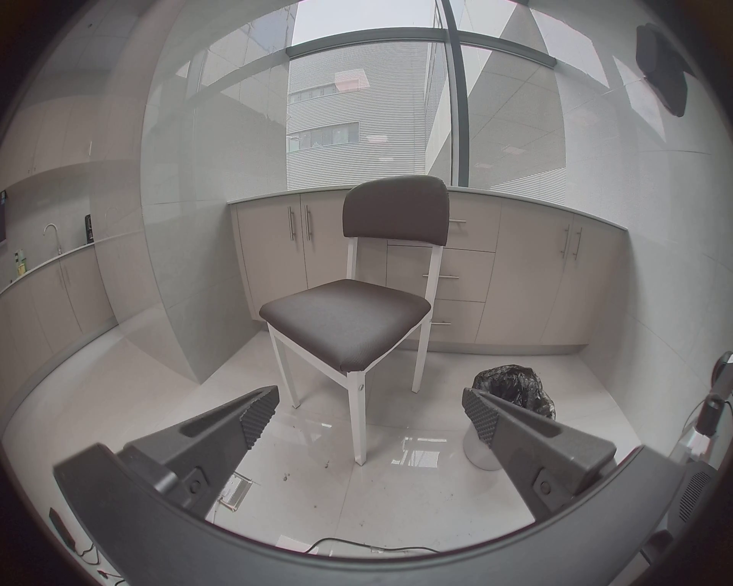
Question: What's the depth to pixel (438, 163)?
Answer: Approximately 1045 mm

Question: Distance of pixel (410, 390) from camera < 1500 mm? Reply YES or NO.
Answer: YES

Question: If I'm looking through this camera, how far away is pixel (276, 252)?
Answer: Approximately 886 mm

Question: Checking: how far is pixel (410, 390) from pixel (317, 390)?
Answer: Approximately 393 mm

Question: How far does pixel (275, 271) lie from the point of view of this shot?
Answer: Approximately 928 mm

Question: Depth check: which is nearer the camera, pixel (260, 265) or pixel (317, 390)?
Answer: Pixel (317, 390)

